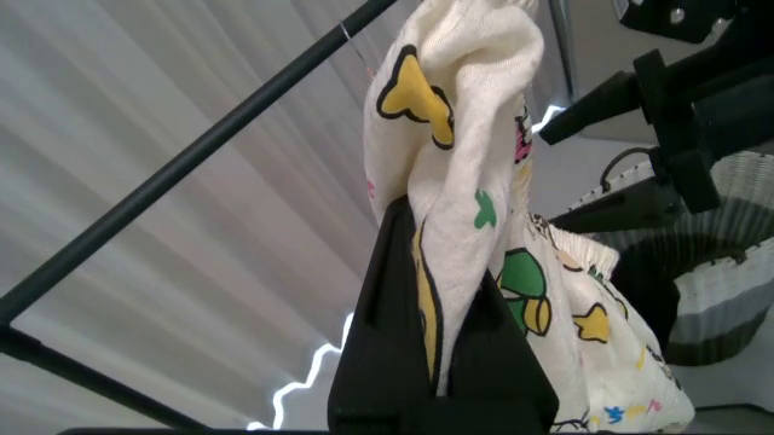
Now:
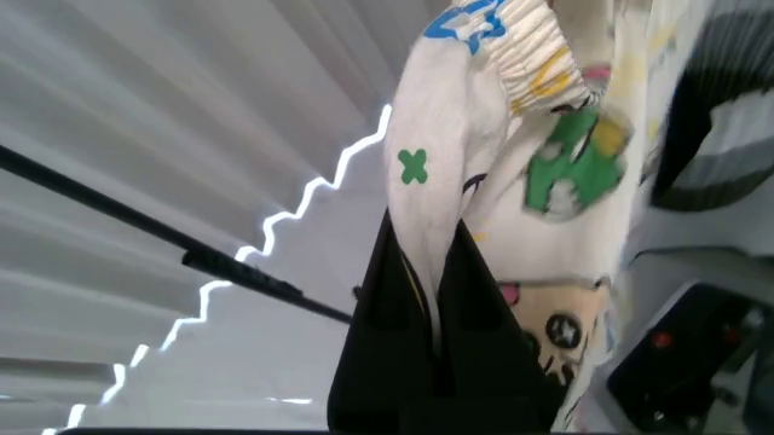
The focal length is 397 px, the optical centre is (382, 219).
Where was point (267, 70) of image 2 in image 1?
[287, 253]
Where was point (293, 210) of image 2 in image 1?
[303, 380]
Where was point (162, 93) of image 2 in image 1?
[194, 279]
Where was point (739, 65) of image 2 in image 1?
[695, 228]
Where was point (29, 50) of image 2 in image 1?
[92, 253]
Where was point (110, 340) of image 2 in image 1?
out of view
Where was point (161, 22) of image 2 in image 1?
[202, 222]
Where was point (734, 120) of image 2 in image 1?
[699, 284]
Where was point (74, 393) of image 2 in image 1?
out of view
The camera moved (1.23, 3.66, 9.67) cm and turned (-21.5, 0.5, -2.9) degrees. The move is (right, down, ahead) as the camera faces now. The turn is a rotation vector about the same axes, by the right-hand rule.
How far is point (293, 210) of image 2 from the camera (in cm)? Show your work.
In image 1: (303, 380)
Lens distortion: small
With the camera's turn undone = (303, 380) rotated by (21.5, -0.5, 2.9) degrees = (301, 219)
Shift in y = 219 - 210 = 9 px, too small to triangulate
Depth: about 138.3 cm
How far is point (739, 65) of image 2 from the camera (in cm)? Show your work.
In image 1: (695, 228)
Lens distortion: small
With the camera's turn undone = (695, 228) rotated by (21.5, -0.5, 2.9) degrees = (710, 91)
Shift in x = 710 - 739 = -29 px
Pixels from centre = 710 - 382 = 328 px
Depth = (focal length * move right - pixels from centre * move ahead) / shift = (397 * 1.23 - 328 * 9.67) / (-29) = (488.31 - 3171.76) / (-29) = -2683.45 / (-29) = 92.5 cm
